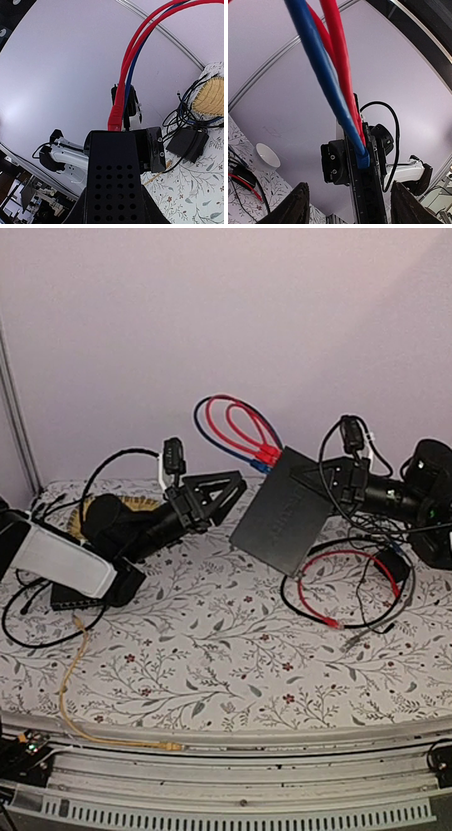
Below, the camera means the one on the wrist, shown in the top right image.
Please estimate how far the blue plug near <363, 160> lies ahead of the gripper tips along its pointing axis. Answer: 0.9 in.
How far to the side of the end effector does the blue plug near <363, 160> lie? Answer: 0.4 in right.
